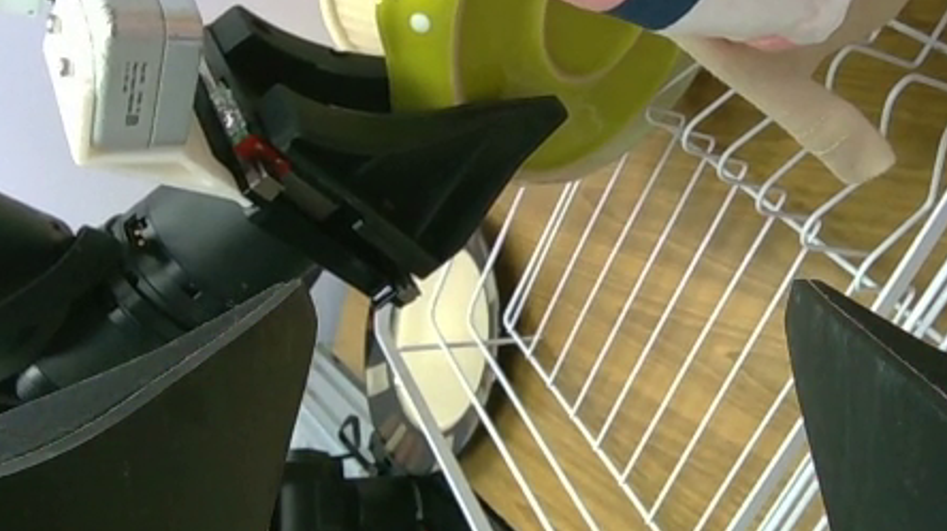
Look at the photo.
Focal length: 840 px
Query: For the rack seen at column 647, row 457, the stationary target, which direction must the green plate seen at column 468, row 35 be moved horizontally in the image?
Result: right
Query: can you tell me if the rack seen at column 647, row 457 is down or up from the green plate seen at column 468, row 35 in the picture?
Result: down
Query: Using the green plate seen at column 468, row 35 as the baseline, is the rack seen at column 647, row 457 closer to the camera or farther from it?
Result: farther
